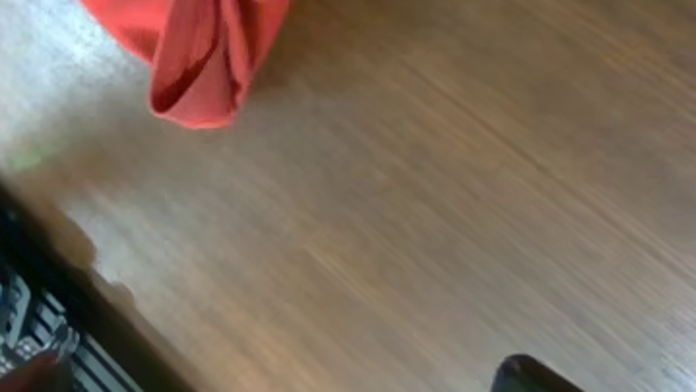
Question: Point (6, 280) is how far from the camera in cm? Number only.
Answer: 39.9

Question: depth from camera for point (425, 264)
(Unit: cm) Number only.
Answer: 28.0

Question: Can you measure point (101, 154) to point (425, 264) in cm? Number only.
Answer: 20.0

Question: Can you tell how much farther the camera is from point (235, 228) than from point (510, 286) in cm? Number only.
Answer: 6.0

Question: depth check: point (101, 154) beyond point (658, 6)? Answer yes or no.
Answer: Yes.

